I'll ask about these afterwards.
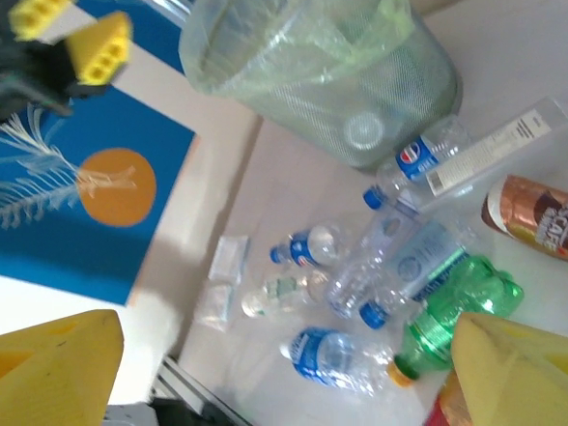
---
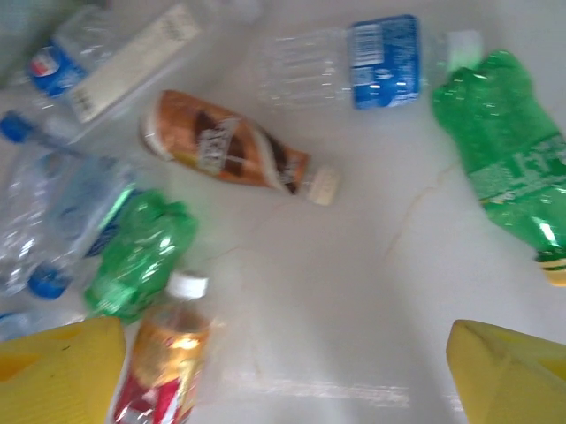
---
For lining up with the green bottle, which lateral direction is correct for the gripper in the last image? Left.
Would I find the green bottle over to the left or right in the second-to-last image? Right.
